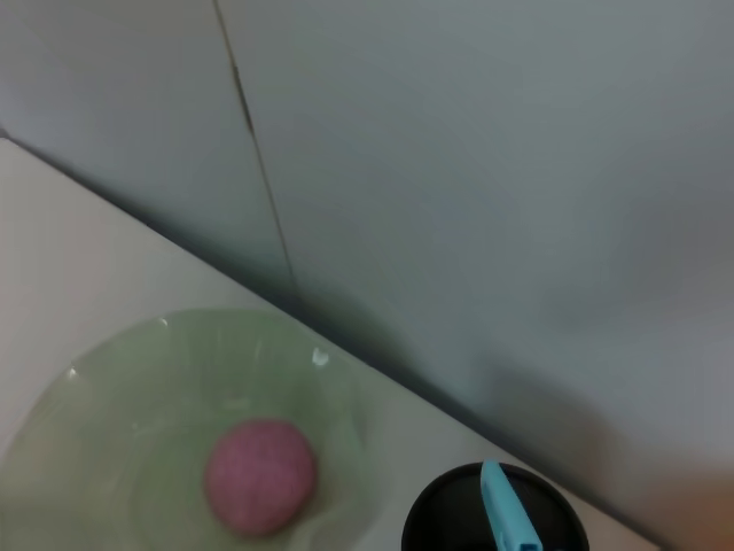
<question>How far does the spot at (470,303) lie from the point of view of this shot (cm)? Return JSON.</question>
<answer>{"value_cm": 39.3}</answer>
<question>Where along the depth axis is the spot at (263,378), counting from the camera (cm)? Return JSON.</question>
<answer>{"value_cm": 47.8}</answer>
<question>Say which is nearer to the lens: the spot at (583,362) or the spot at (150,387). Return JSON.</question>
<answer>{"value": "spot at (583,362)"}</answer>
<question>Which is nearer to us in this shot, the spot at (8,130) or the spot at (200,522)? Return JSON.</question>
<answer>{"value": "spot at (200,522)"}</answer>
